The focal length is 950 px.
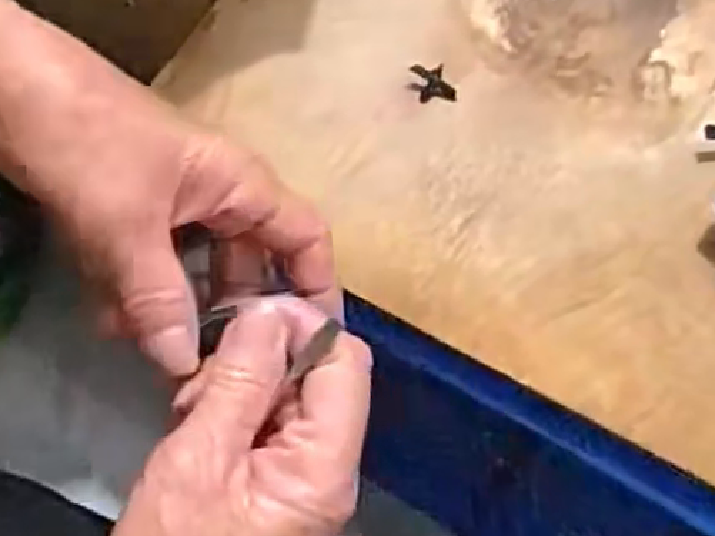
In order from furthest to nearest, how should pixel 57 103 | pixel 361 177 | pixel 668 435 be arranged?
pixel 361 177 → pixel 668 435 → pixel 57 103

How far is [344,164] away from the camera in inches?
18.93

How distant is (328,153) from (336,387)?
8.31 inches

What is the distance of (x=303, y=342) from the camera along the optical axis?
303mm

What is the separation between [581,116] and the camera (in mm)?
501

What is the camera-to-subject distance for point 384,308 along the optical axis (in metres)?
0.46

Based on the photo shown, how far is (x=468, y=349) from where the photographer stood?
45.0 centimetres

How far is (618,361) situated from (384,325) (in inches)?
4.17

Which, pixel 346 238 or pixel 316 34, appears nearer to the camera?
pixel 346 238

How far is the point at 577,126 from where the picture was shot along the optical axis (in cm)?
49.8

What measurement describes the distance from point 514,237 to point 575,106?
0.09 meters

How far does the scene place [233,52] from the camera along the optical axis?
0.51 m

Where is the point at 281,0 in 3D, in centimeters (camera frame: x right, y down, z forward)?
(-4.3, -15.0, 52.1)

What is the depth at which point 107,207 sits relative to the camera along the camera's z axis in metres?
0.30

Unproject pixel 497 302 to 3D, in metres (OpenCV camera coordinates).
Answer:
(0.064, 0.016, 0.459)

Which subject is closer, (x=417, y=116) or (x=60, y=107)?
(x=60, y=107)

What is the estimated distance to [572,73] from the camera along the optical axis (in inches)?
20.08

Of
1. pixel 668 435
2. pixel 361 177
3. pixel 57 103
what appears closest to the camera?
pixel 57 103

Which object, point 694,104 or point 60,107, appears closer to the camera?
point 60,107

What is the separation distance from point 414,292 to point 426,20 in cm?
16.0

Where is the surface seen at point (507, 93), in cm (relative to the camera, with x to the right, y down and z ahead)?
(7.8, -9.3, 50.6)

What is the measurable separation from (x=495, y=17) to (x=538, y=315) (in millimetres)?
173

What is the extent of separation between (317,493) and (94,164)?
0.395 feet
